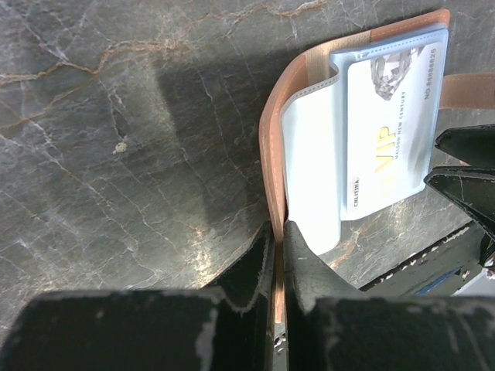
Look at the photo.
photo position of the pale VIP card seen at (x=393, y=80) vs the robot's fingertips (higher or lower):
Higher.
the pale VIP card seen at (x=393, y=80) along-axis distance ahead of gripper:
6 centimetres.
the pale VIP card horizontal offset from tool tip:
Right: 5 centimetres.
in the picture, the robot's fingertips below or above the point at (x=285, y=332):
Above.
